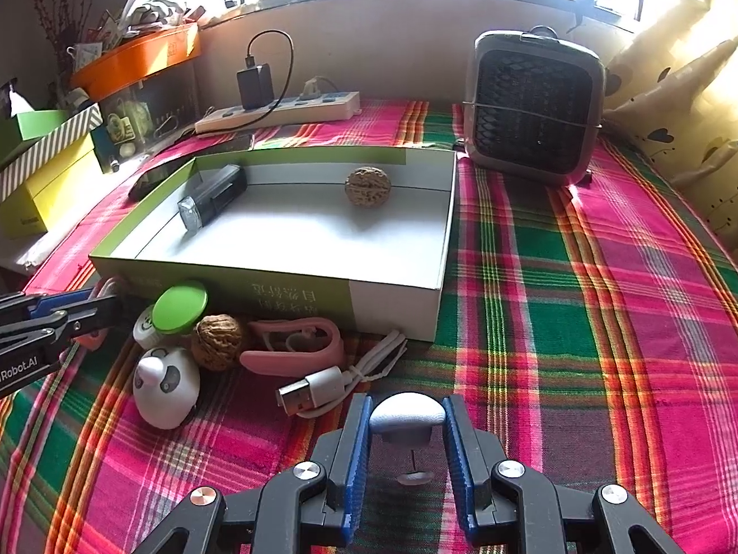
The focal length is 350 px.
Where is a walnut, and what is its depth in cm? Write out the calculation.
Location: (367, 185)
Edges: (344, 187), (391, 187)
Span in the image = 391 - 344 = 47 px
Real span ~ 3.2 cm
Depth = focal length * real span / span in the image = 350 * 3.2 / 47 = 23.8 cm
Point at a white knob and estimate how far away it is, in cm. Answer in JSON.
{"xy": [149, 370], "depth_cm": 12.3}
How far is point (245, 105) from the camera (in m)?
0.40
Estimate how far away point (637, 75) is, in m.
0.31
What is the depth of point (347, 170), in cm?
24.9
